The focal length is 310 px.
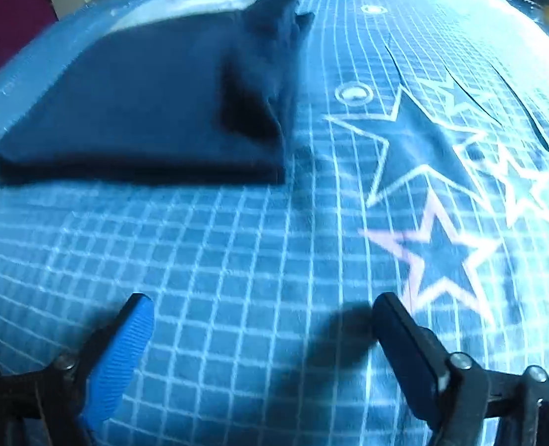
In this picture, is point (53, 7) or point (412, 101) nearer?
point (412, 101)

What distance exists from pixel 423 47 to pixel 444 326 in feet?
0.970

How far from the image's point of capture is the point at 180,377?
0.421 feet

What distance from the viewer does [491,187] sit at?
0.163 meters

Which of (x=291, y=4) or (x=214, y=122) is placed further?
(x=291, y=4)

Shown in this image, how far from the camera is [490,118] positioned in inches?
7.80

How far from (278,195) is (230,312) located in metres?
0.072

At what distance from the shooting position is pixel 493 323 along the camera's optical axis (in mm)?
121

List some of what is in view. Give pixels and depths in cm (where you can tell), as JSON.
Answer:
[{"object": "folded navy garment", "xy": [146, 103]}, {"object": "bedspread", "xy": [245, 243], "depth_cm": 16.4}]

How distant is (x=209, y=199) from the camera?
0.181 metres

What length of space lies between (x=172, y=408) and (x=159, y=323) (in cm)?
4.5

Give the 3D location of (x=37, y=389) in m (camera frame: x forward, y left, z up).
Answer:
(0.061, 0.072, -0.051)

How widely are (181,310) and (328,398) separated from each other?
8.4cm

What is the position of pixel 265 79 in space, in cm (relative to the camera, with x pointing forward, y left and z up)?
(19.6, 0.6, 10.0)

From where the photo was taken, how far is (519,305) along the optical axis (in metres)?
0.122

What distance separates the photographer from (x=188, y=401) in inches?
4.81

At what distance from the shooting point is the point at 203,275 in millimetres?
157

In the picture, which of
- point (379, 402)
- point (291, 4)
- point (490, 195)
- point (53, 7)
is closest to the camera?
point (379, 402)
